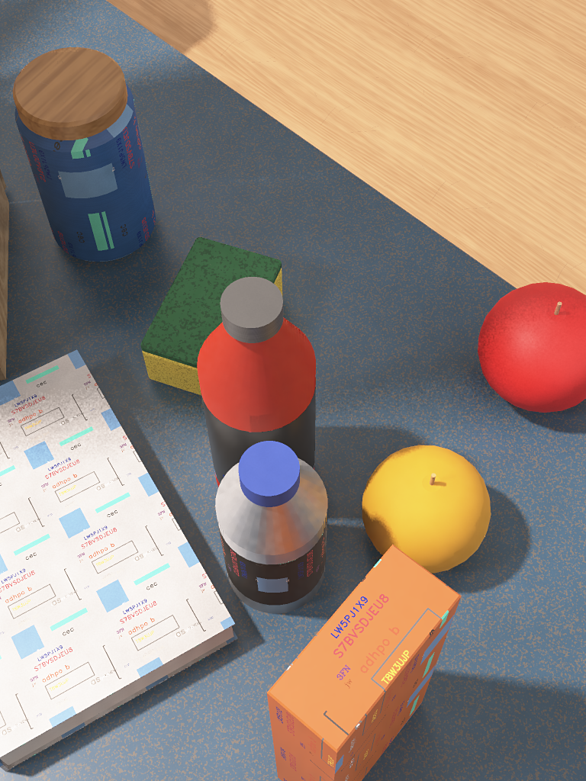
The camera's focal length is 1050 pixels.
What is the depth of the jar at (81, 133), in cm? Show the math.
Real size ~ 14.5 cm
Endpoints: (54, 49), (122, 256)
Size in pixels = sqrt((122 - 54)**2 + (256 - 49)**2) = 218 px
Distance = focal length * real size / size in pixels = 1050 * 14.5 / 218 = 69.8 cm
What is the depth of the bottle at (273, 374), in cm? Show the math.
Real size ~ 6.1 cm
Endpoints: (200, 387), (315, 367)
Size in pixels = sqrt((315 - 200)**2 + (387 - 367)**2) = 117 px
Distance = focal length * real size / size in pixels = 1050 * 6.1 / 117 = 54.7 cm
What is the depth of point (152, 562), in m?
0.599
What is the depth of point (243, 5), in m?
2.200
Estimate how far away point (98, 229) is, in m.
0.706
